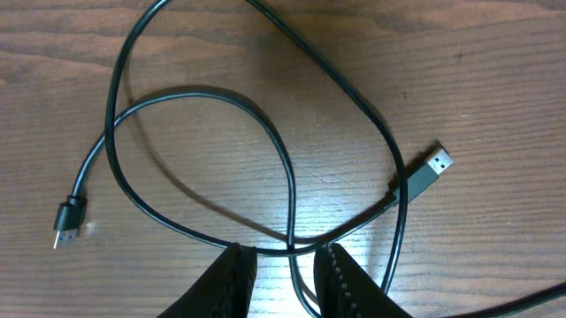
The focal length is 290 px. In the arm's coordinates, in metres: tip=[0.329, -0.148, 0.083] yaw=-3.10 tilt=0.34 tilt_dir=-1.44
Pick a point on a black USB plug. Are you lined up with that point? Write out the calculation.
Black USB plug: pixel (69, 219)
Going straight down, the gripper lands at: (288, 195)
Error right in the picture: about -0.149 m
Error up in the picture: about -0.019 m
Picture right, in the arm's axes = (cos(yaw), sin(yaw)) = (cos(-3.10), sin(-3.10)) = (-0.999, -0.042)
Picture up, in the arm's axes = (-sin(yaw), cos(yaw)) = (0.042, -0.999)
Move = error right * picture right + error up * picture up = -0.149 * (-0.999, -0.042) + (-0.019) * (0.042, -0.999) = (0.148, 0.025) m
New position = tip + move = (0.329, -0.148) + (0.148, 0.025) = (0.477, -0.123) m
Distance to move = sqrt(0.148^2 + 0.025^2) = 0.150 m
Lined up (within 0.02 m)? 0.150 >= 0.02, so no
